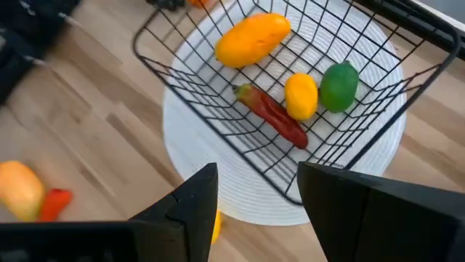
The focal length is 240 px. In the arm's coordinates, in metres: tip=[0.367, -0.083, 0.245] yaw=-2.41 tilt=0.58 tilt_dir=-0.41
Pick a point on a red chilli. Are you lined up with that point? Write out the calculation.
Red chilli: pixel (272, 115)
Going straight down, the gripper lands at: (288, 171)
Error right in the picture ≈ -0.018 m
Error up in the picture ≈ 0.078 m
Picture right, in the arm's axes = (cos(yaw), sin(yaw)) = (cos(-2.41), sin(-2.41)) = (-0.744, -0.668)
Picture up, in the arm's axes = (-sin(yaw), cos(yaw)) = (0.668, -0.744)
Move = error right × picture right + error up × picture up = -0.018 × (-0.744, -0.668) + 0.078 × (0.668, -0.744) = (0.065, -0.046) m
Goal = tip + move = (0.367, -0.083) + (0.065, -0.046) = (0.432, -0.129) m
Length of the move = √(0.065² + (-0.046)²) = 0.080 m
Lined up (within 0.02 m)? 0.080 ≥ 0.02, so no
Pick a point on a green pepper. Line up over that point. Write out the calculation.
Green pepper: pixel (339, 86)
Going straight down, the gripper lands at: (288, 171)
Error right in the picture ≈ 0.070 m
Error up in the picture ≈ 0.109 m
Picture right, in the arm's axes = (cos(yaw), sin(yaw)) = (cos(-2.41), sin(-2.41)) = (-0.744, -0.668)
Picture up, in the arm's axes = (-sin(yaw), cos(yaw)) = (0.668, -0.744)
Move = error right × picture right + error up × picture up = 0.070 × (-0.744, -0.668) + 0.109 × (0.668, -0.744) = (0.021, -0.128) m
Goal = tip + move = (0.367, -0.083) + (0.021, -0.128) = (0.388, -0.211) m
Length of the move = √(0.021² + (-0.128)²) = 0.130 m
Lined up before the move (within 0.02 m)? 0.130 ≥ 0.02, so no
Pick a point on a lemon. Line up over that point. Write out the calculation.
Lemon: pixel (301, 94)
Going straight down, the gripper lands at: (288, 171)
Error right in the picture ≈ 0.022 m
Error up in the picture ≈ 0.100 m
Picture right, in the arm's axes = (cos(yaw), sin(yaw)) = (cos(-2.41), sin(-2.41)) = (-0.744, -0.668)
Picture up, in the arm's axes = (-sin(yaw), cos(yaw)) = (0.668, -0.744)
Move = error right × picture right + error up × picture up = 0.022 × (-0.744, -0.668) + 0.100 × (0.668, -0.744) = (0.050, -0.089) m
Goal = tip + move = (0.367, -0.083) + (0.050, -0.089) = (0.417, -0.172) m
Length of the move = √(0.050² + (-0.089)²) = 0.102 m
Lined up before the move (within 0.02 m)? 0.102 ≥ 0.02, so no
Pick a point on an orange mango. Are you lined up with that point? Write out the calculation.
Orange mango: pixel (253, 38)
Going straight down, the gripper lands at: (288, 171)
Error right in the picture ≈ -0.040 m
Error up in the picture ≈ 0.185 m
Picture right, in the arm's axes = (cos(yaw), sin(yaw)) = (cos(-2.41), sin(-2.41)) = (-0.744, -0.668)
Picture up, in the arm's axes = (-sin(yaw), cos(yaw)) = (0.668, -0.744)
Move = error right × picture right + error up × picture up = -0.040 × (-0.744, -0.668) + 0.185 × (0.668, -0.744) = (0.153, -0.111) m
Goal = tip + move = (0.367, -0.083) + (0.153, -0.111) = (0.520, -0.194) m
Length of the move = √(0.153² + (-0.111)²) = 0.189 m
Lined up (within 0.02 m)? 0.189 ≥ 0.02, so no
